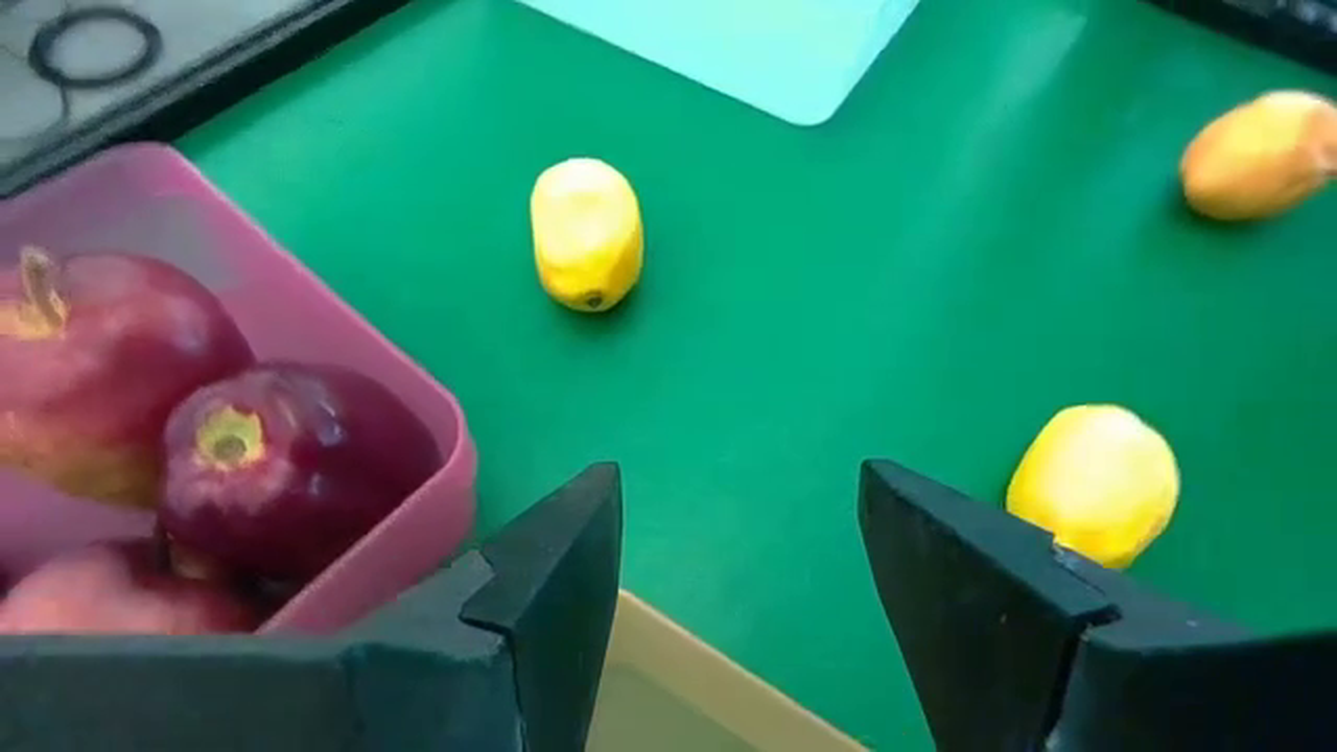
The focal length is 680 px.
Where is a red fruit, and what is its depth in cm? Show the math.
Position in the image: (118, 333)
Endpoints: (114, 502), (130, 256)
Size in pixels = sqrt((130 - 114)^2 + (502 - 256)^2) = 247 px
Actual size: about 7.6 cm
Distance = focal length * actual size / size in pixels = 680 * 7.6 / 247 = 20.9 cm
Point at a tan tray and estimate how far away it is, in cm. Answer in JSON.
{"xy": [684, 702], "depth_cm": 22.5}
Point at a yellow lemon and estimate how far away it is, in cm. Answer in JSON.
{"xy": [1093, 489], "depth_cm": 22.8}
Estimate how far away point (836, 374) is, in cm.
29.3
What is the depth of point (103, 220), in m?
0.252
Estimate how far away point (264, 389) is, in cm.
18.4
